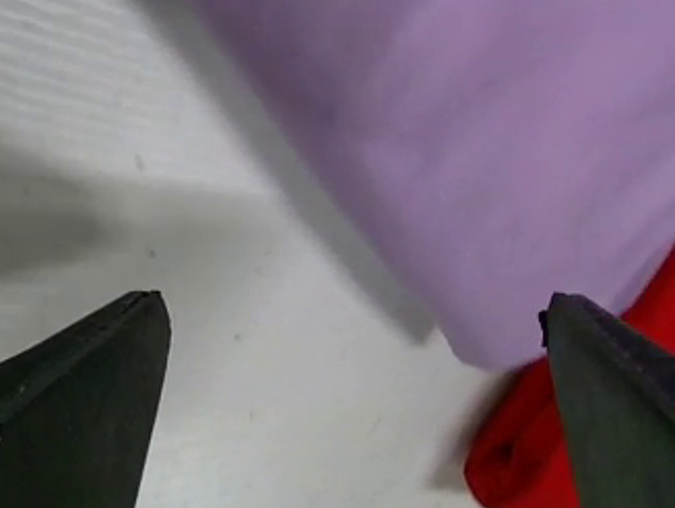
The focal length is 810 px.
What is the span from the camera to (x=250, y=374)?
21.0cm

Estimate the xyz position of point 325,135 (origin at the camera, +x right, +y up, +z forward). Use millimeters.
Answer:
(-2, 23, 158)

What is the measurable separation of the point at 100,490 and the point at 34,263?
0.053 meters

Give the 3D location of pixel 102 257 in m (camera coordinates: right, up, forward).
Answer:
(-0.047, 0.000, 0.164)

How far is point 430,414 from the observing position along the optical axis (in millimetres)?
278

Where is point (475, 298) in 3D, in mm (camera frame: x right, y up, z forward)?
(36, -11, 208)

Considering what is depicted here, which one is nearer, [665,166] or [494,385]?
[665,166]

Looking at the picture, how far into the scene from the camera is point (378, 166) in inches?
6.51

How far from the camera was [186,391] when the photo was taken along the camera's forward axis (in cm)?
19.8

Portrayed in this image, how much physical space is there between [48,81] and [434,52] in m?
0.071

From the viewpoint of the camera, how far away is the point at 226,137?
0.168 m

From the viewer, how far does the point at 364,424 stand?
25.4cm

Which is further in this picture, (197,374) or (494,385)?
(494,385)

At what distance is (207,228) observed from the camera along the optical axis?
17.7cm

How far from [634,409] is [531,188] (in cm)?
10.3

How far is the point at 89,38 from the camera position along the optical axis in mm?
140

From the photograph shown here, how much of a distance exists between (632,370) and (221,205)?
0.101 m

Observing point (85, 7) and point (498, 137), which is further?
point (498, 137)

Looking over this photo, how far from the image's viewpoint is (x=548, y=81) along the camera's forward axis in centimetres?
18.0

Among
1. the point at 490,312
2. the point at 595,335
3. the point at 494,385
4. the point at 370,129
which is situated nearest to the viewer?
the point at 595,335

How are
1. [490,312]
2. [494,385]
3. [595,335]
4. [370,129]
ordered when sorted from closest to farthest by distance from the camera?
[595,335] < [370,129] < [490,312] < [494,385]

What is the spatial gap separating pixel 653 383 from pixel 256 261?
111mm

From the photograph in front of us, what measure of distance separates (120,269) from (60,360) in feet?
0.194
